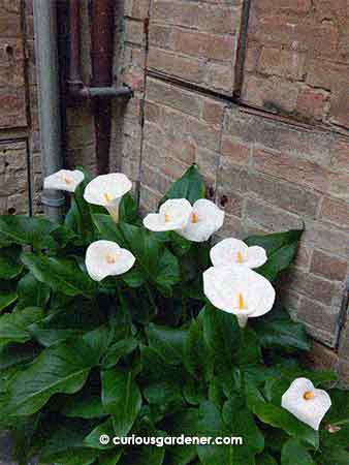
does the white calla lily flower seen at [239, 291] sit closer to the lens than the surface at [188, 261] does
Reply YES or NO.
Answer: YES
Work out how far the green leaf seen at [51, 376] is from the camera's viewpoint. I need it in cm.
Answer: 187.2 cm
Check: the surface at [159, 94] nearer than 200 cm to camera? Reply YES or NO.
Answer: NO
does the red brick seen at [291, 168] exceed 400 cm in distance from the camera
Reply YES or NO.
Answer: NO
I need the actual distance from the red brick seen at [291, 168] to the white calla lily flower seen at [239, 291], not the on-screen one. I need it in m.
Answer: 0.394 m
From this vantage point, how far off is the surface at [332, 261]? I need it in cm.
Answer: 194.1 cm
